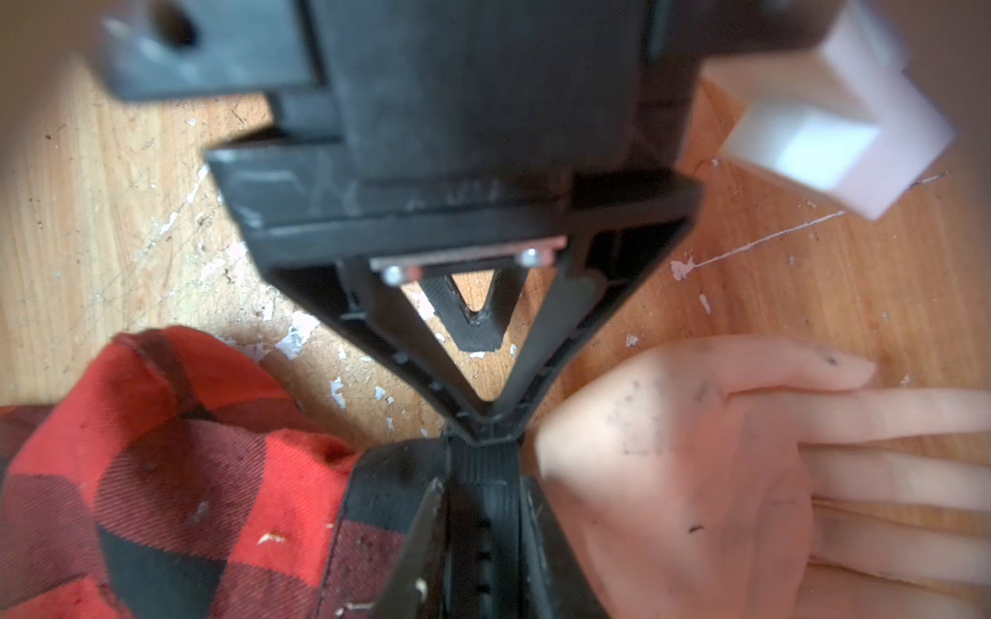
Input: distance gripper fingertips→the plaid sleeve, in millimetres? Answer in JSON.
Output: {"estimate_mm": 106}
